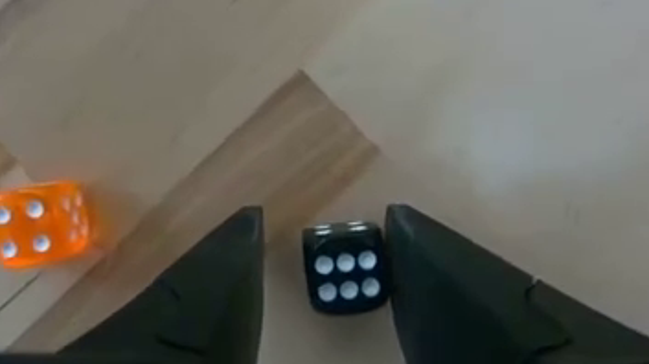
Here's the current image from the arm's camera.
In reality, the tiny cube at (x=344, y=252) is 1.4 cm wide.
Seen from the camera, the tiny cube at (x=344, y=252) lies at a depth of 10.0 cm.
